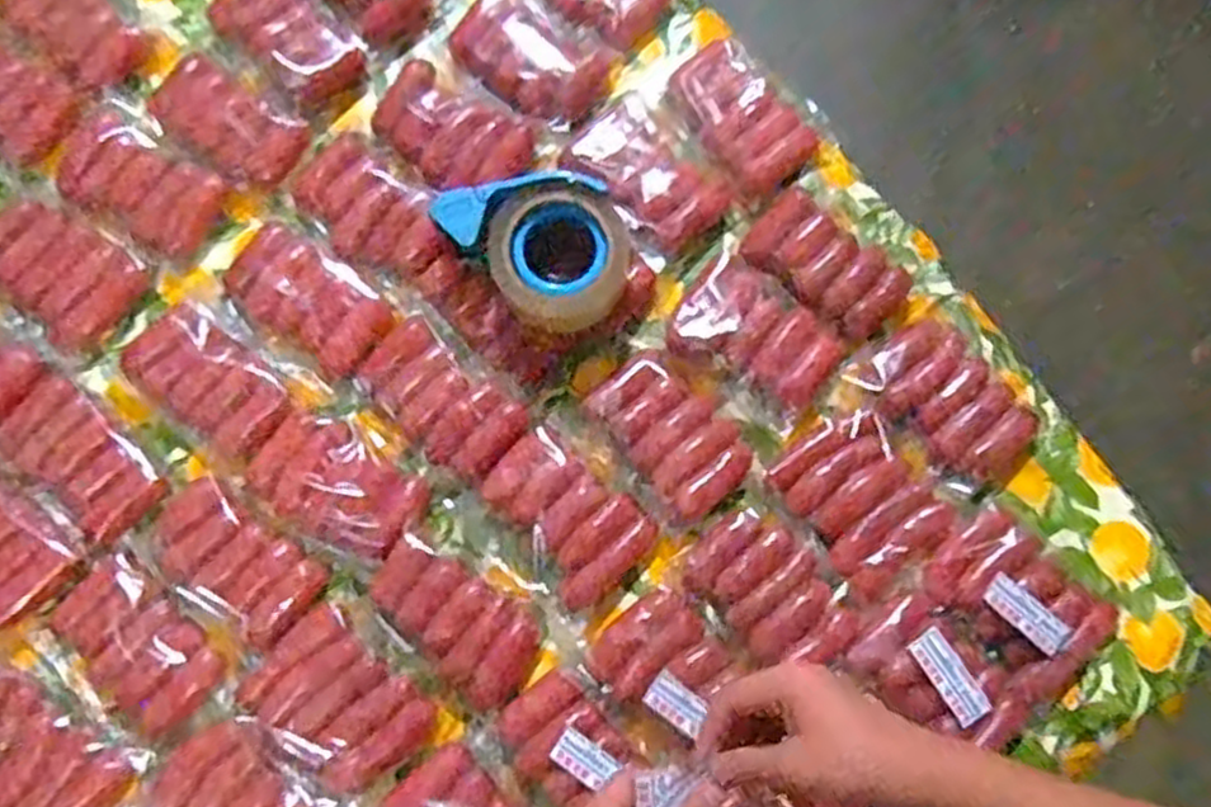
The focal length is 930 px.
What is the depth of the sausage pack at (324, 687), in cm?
69.6
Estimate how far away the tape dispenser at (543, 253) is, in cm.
72.2
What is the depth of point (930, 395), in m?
0.72
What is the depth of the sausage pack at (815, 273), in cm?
75.5
